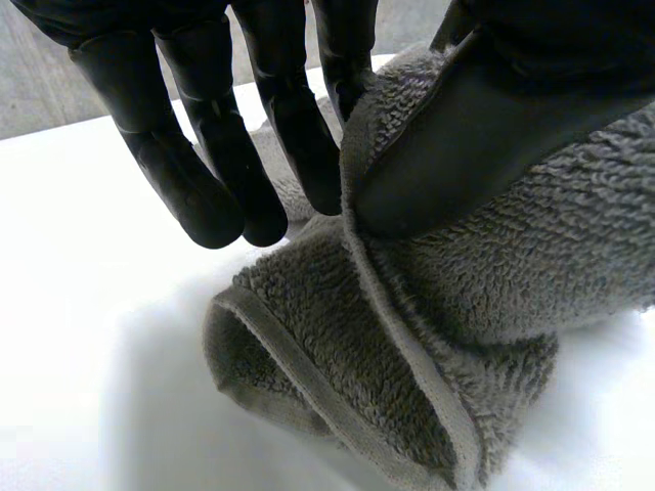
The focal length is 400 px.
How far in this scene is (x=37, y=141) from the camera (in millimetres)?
513

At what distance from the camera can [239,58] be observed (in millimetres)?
715

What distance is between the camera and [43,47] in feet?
1.783

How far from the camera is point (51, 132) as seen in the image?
0.552 m

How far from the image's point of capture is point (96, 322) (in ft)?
0.739

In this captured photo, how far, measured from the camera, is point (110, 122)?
0.567 meters

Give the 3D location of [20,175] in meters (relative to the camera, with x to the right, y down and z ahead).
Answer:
(-0.305, -0.073, 0.395)

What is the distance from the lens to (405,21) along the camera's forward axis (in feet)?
3.032

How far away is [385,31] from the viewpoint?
89.8 cm

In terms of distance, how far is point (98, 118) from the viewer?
597mm
